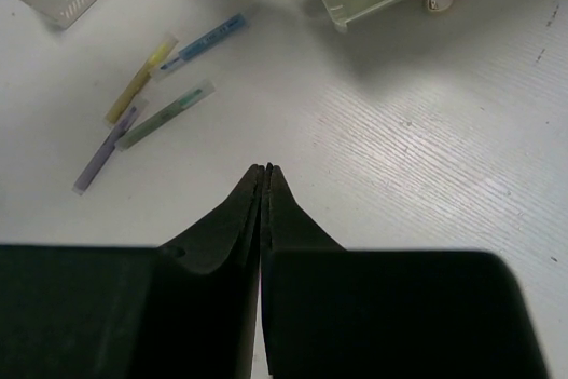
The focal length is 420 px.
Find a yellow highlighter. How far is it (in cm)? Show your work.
Location: (165, 49)
Edge pixels: (107, 121), (173, 37)
Apparent span = √((173 - 107)² + (121 - 37)²) = 107 px
Physical span ≈ 11.4 cm
Distance from the camera = focal length × physical span / apparent span = 420 × 11.4 / 107 = 44.7 cm
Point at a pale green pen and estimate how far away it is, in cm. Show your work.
Location: (201, 92)
Edge pixels: (116, 147), (211, 84)
Apparent span = √((211 - 116)² + (147 - 84)²) = 114 px
Physical span ≈ 11.9 cm
Distance from the camera = focal length × physical span / apparent span = 420 × 11.9 / 114 = 43.8 cm
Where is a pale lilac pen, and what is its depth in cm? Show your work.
Location: (102, 154)
Edge pixels: (75, 193), (141, 99)
Apparent span = √((141 - 75)² + (193 - 99)²) = 115 px
Physical span ≈ 11.7 cm
Distance from the camera = focal length × physical span / apparent span = 420 × 11.7 / 115 = 42.7 cm
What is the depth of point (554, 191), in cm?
30.3
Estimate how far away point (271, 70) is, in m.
0.408
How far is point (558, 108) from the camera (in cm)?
31.8
